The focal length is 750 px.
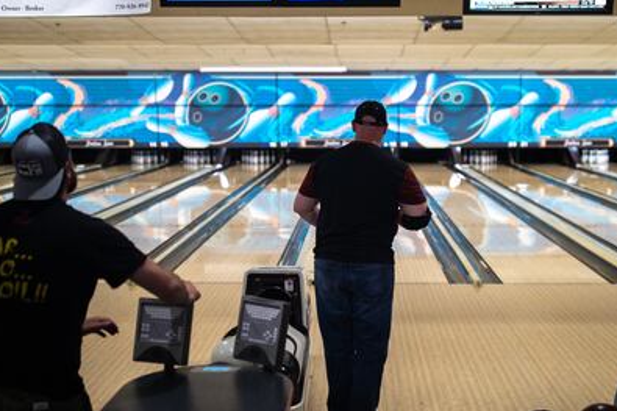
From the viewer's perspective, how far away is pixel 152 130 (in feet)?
48.4

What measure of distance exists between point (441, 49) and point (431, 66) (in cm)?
286

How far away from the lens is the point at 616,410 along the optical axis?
7.14ft

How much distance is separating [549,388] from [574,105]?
11.9 metres

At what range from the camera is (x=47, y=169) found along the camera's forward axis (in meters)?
1.80

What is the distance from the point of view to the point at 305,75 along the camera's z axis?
46.9 feet

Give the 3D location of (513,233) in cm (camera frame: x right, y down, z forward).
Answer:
(203, 28, 734)

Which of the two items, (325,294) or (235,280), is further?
(235,280)

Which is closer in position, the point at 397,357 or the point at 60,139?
the point at 60,139

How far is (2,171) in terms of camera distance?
13.7 m

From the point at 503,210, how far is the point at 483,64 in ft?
16.0

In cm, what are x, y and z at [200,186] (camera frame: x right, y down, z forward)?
(-163, -28, 1146)

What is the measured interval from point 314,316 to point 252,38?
532 cm

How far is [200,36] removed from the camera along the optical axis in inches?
357

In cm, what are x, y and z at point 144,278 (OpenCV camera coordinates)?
(-39, 17, 180)

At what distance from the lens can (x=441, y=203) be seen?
9.41 meters

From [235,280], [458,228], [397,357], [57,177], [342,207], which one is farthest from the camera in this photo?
[458,228]

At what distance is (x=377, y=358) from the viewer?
9.13 ft

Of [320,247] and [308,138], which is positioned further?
[308,138]

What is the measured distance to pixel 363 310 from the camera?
276 centimetres

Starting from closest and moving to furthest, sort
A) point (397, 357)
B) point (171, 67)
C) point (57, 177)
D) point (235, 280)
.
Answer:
1. point (57, 177)
2. point (397, 357)
3. point (235, 280)
4. point (171, 67)

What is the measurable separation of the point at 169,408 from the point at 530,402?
1.98m

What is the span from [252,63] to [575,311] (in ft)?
30.5
